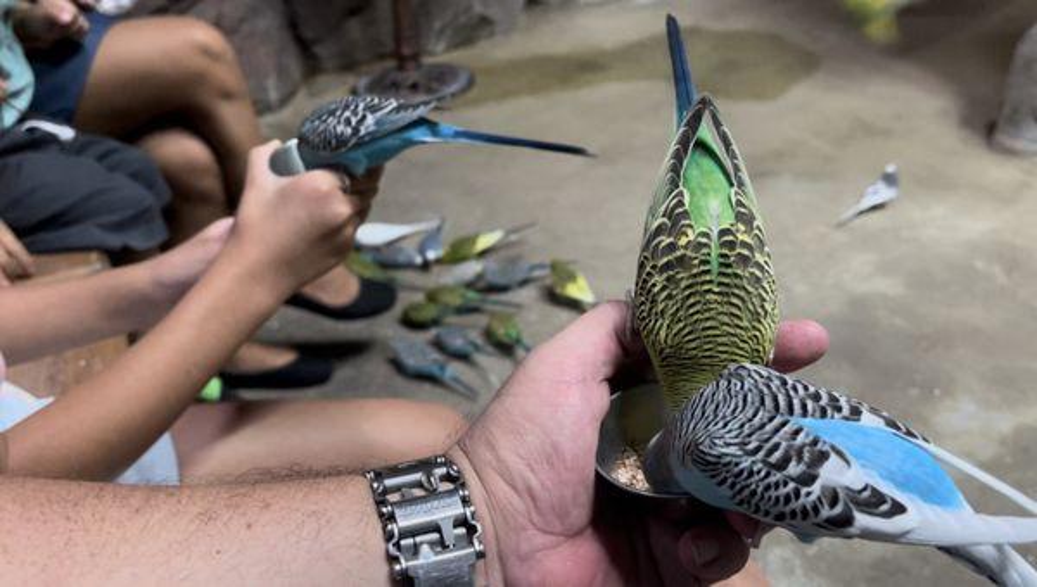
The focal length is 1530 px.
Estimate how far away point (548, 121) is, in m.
2.688
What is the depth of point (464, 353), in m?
2.005
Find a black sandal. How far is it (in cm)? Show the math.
Location: (356, 308)
Edge pixels: (286, 302), (394, 297)
Size in the image = sqrt((394 - 286)^2 + (302 - 297)^2) = 108 px
True size: about 15.0 cm
Depth = focal length * true size / size in the image = 1530 * 15.0 / 108 = 212.5 cm
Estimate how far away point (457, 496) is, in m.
1.130
